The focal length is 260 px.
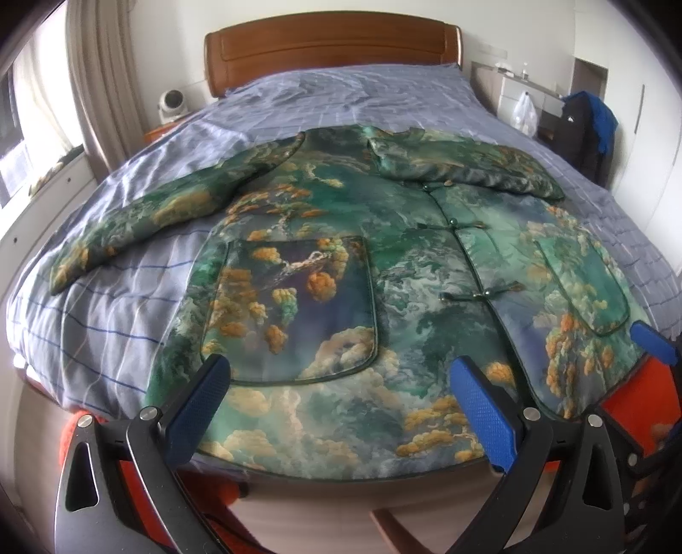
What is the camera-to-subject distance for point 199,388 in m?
0.080

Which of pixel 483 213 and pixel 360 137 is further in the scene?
pixel 360 137

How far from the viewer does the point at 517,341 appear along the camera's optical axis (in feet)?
0.565

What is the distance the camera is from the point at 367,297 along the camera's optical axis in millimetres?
214

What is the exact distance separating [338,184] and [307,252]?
0.136 meters

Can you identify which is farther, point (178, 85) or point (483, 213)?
point (178, 85)

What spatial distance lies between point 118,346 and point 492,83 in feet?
7.331

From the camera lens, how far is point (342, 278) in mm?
228

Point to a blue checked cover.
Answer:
(110, 315)

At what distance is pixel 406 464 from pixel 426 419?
0.107 feet

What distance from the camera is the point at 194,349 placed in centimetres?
18.6

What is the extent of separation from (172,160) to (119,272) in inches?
15.71

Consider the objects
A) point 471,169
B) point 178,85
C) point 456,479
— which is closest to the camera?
point 456,479

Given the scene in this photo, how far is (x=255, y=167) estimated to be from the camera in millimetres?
339

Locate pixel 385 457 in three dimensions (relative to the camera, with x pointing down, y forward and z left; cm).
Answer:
(11.0, 13.8, -3.0)

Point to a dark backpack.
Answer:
[583,133]

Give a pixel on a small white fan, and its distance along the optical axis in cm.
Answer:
(171, 102), 137.3 cm

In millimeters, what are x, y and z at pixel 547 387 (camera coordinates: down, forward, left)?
(78, 139, -157)

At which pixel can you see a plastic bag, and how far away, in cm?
(524, 111), 117.5 cm

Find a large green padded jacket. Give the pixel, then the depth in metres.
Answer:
(341, 264), 0.237 metres

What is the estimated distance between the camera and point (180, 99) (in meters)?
1.410

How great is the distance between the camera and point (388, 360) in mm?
177

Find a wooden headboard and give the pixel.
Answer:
(333, 47)
